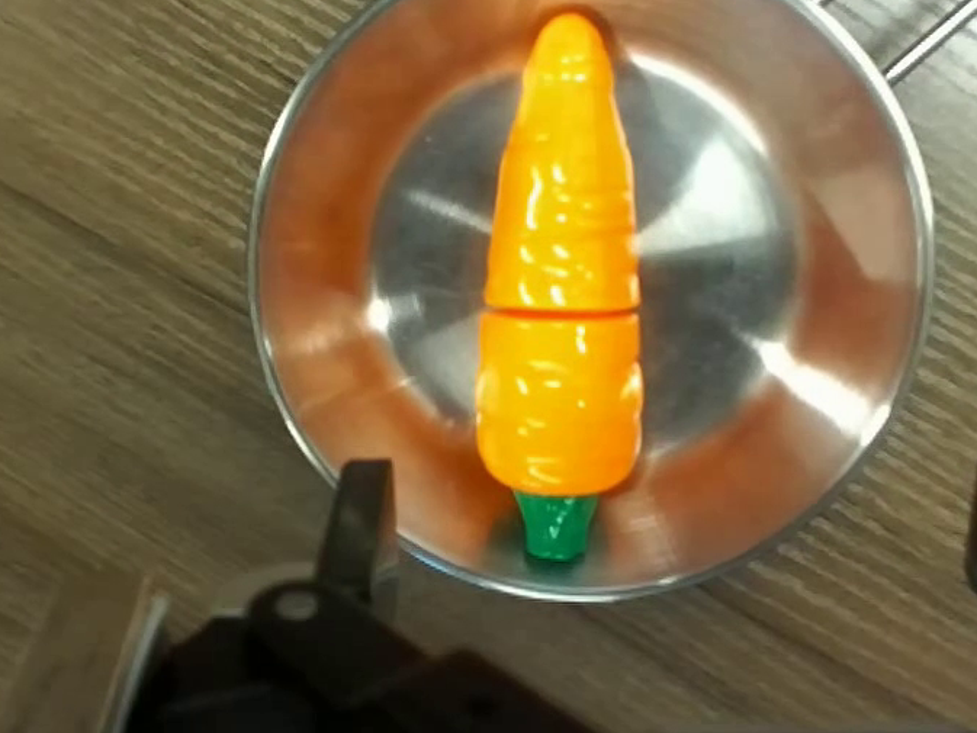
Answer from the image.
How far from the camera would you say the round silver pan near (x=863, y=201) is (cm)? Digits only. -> 21.3
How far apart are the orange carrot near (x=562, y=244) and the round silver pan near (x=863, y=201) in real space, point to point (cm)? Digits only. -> 6.3
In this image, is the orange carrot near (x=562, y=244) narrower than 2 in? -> Yes.
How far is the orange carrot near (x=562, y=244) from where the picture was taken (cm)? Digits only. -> 19.9
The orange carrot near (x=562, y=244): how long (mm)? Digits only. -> 110
